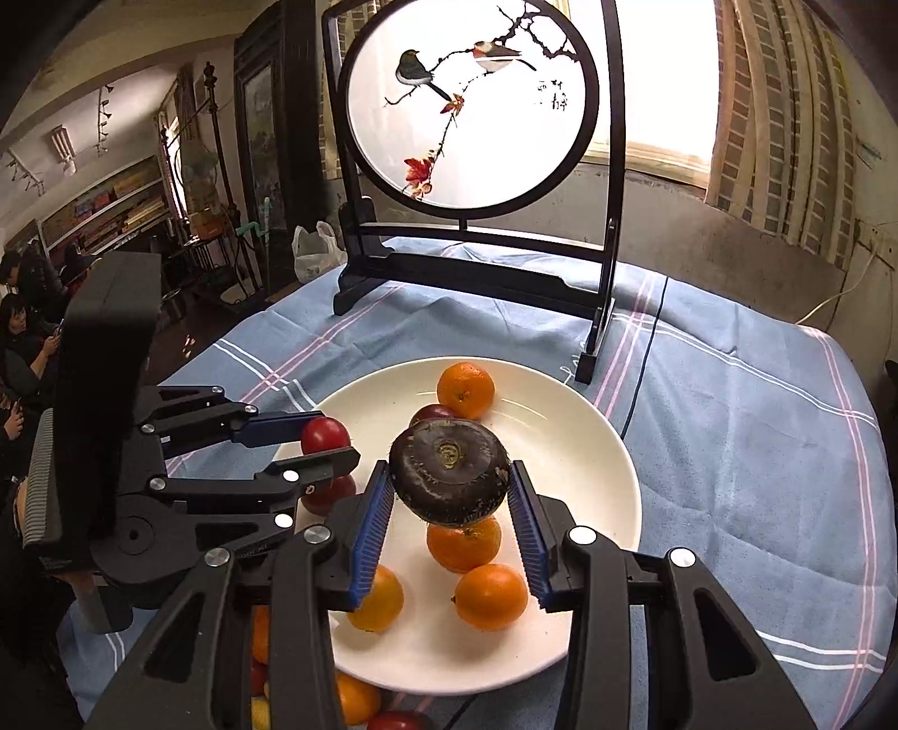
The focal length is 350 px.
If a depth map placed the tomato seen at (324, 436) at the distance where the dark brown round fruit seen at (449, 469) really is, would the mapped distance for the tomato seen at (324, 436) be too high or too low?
Too low

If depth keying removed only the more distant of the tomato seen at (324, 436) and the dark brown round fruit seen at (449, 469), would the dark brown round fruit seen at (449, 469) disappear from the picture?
No

